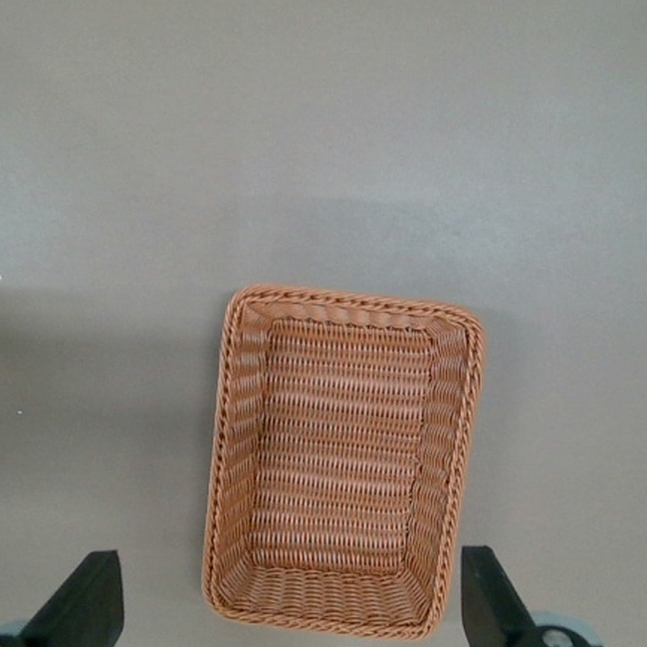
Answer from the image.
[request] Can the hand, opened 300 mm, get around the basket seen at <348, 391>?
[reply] yes
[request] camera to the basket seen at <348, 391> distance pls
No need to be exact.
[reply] It's 60 cm away.
